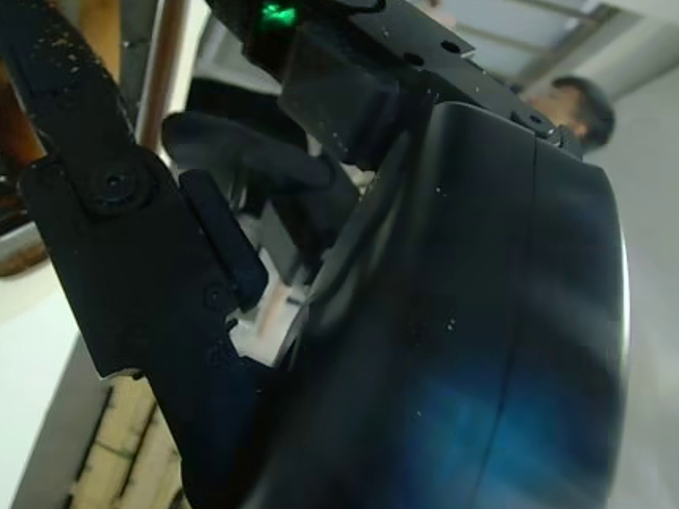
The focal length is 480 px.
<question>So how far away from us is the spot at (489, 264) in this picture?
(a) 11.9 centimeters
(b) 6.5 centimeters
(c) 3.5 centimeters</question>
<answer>b</answer>
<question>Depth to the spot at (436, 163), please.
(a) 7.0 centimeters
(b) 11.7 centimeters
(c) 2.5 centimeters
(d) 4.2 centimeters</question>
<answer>a</answer>
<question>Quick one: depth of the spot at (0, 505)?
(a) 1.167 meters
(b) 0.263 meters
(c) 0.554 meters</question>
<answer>c</answer>
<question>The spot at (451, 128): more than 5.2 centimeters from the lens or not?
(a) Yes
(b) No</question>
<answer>a</answer>
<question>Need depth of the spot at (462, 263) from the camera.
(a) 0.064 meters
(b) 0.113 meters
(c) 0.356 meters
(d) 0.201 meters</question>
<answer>a</answer>
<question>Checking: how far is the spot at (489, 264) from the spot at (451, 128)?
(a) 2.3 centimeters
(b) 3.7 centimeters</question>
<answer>a</answer>
